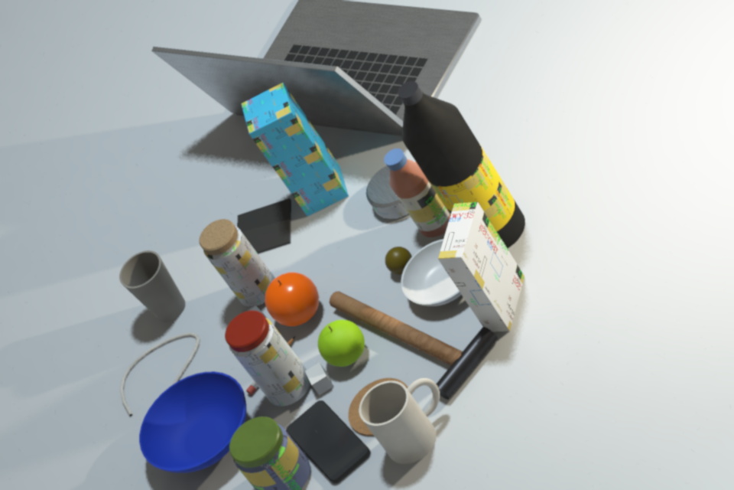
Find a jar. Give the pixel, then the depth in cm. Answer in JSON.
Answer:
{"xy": [268, 455], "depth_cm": 379.4}

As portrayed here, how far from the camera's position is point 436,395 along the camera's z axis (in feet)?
12.49

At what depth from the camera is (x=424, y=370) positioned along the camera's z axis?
3898mm

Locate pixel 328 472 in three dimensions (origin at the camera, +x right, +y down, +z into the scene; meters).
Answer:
(-0.053, 0.310, 3.846)

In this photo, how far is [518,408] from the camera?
3781 millimetres

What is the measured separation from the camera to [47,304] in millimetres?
4323

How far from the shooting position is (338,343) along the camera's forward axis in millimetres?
3924

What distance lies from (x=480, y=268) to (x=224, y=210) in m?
0.61

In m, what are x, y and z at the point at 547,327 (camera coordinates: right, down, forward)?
(0.246, 0.112, 3.850)

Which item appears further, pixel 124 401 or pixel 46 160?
pixel 46 160

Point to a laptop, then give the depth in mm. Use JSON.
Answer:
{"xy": [347, 44], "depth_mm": 4382}

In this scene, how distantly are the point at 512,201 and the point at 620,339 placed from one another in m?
0.29

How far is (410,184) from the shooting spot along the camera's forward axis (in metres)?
3.98

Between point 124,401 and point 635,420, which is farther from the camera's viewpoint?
point 124,401

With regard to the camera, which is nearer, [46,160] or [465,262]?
[465,262]

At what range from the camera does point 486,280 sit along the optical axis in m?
3.82

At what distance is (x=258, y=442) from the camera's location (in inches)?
150.03

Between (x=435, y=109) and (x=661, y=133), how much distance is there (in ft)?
1.21

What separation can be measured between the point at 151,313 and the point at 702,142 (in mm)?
872
